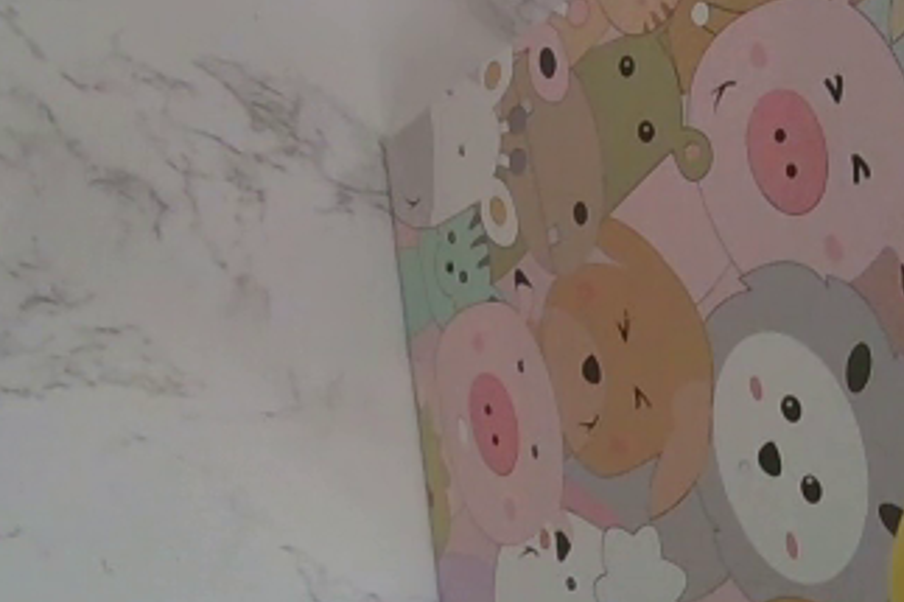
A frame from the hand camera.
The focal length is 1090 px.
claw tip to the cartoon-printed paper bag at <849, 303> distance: 15.0 cm.
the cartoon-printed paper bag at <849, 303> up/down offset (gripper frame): 5.3 cm down.
